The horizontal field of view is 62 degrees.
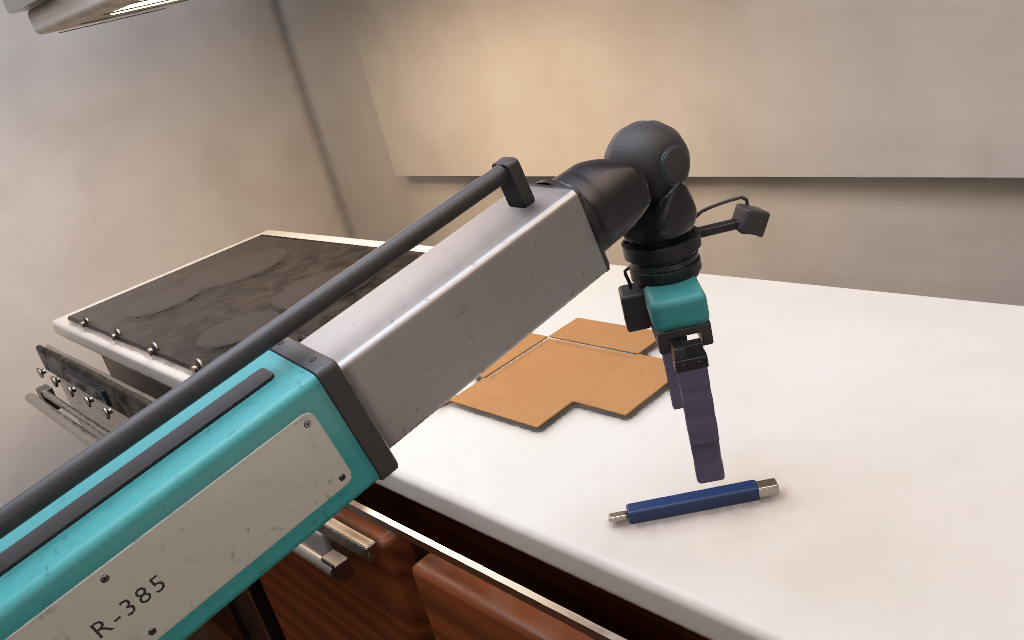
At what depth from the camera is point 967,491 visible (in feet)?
2.648

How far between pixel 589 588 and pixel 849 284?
118.6 cm

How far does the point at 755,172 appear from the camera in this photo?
1.880 metres

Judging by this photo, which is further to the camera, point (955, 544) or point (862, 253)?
point (862, 253)

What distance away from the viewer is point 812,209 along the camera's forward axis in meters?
1.900

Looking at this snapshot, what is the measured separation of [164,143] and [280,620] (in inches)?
71.92

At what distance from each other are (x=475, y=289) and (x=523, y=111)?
1.789 meters

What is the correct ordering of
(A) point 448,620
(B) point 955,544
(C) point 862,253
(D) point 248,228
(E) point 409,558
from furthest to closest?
(D) point 248,228, (C) point 862,253, (E) point 409,558, (A) point 448,620, (B) point 955,544

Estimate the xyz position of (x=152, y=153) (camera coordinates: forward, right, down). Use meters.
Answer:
(2.859, -1.198, -0.555)

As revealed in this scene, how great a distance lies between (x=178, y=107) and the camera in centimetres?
289.8

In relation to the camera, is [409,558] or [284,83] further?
[284,83]

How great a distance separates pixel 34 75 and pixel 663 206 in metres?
2.534

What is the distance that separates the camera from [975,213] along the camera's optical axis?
165.3 cm

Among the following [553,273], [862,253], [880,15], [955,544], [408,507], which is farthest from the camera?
[862,253]

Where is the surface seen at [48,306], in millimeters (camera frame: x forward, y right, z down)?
(2702, -1460, -43)

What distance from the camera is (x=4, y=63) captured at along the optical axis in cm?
254.0

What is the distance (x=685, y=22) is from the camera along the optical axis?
72.57 inches

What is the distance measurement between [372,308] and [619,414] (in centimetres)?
54.9

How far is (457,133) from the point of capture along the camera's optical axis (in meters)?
2.552

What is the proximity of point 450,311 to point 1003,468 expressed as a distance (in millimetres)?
582

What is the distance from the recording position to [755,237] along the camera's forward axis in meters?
2.040

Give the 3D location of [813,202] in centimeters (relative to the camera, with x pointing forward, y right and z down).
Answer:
(189.1, 66.5, -25.9)
